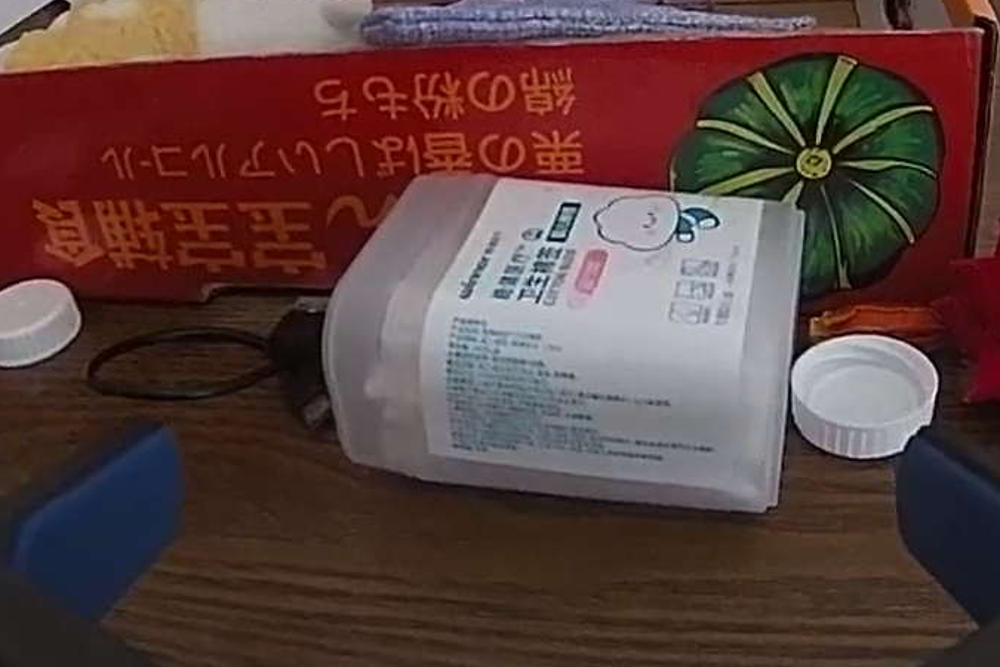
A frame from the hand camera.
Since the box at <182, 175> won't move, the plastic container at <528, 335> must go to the left in the image to meet it.
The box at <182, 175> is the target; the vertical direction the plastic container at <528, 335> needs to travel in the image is up.
